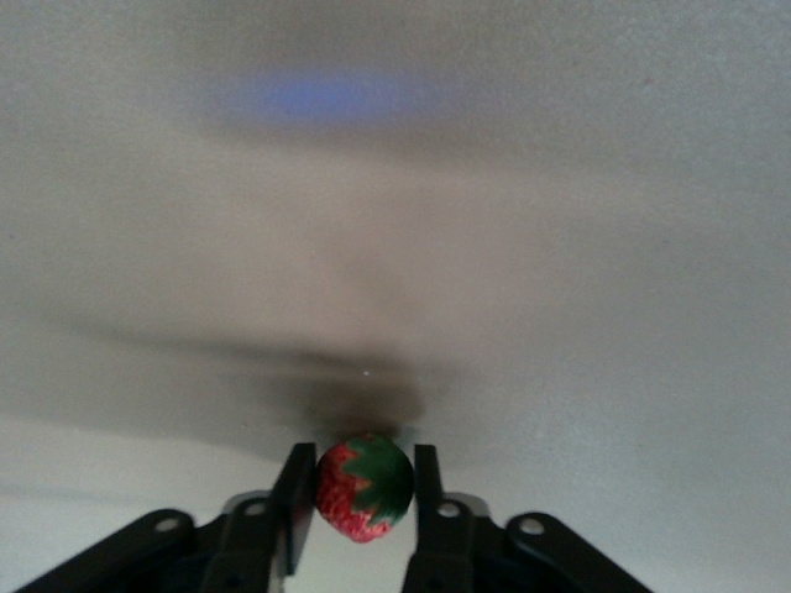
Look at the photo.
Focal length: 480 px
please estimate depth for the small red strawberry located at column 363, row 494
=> 13.4 cm.
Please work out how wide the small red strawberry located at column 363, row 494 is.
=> 2.9 cm.
